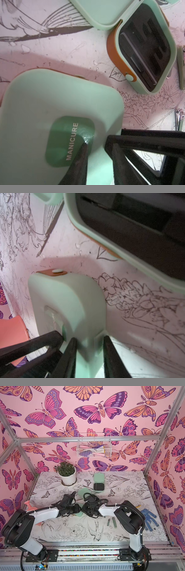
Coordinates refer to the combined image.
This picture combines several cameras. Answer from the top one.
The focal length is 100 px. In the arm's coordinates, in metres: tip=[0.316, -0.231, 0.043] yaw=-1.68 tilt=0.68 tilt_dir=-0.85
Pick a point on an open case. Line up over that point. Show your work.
Open case: at (143, 52)
Spot straight below the gripper: (97, 146)
Error right in the picture ~ 0.079 m
Error up in the picture ~ 0.102 m
Picture right, in the arm's axes = (cos(yaw), sin(yaw)) = (cos(-1.68), sin(-1.68)) = (-0.109, -0.994)
Picture up, in the arm's axes = (-sin(yaw), cos(yaw)) = (0.994, -0.109)
Move = error right * picture right + error up * picture up = 0.079 * (-0.109, -0.994) + 0.102 * (0.994, -0.109) = (0.093, -0.090) m
New position = tip + move = (0.316, -0.231) + (0.093, -0.090) = (0.409, -0.321) m
Distance to move = sqrt(0.093**2 + (-0.090)**2) = 0.129 m
Lined up before the move (within 0.02 m)? 0.129 >= 0.02, so no
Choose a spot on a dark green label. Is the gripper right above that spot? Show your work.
Dark green label: at (56, 140)
Spot straight below the gripper: (97, 146)
Error right in the picture ~ -0.037 m
Error up in the picture ~ 0.012 m
Picture right, in the arm's axes = (cos(yaw), sin(yaw)) = (cos(-1.68), sin(-1.68)) = (-0.109, -0.994)
Picture up, in the arm's axes = (-sin(yaw), cos(yaw)) = (0.994, -0.109)
Move = error right * picture right + error up * picture up = -0.037 * (-0.109, -0.994) + 0.012 * (0.994, -0.109) = (0.016, 0.035) m
New position = tip + move = (0.316, -0.231) + (0.016, 0.035) = (0.332, -0.196) m
Distance to move = sqrt(0.016**2 + 0.035**2) = 0.038 m
Lined up (within 0.02 m)? 0.038 >= 0.02, so no
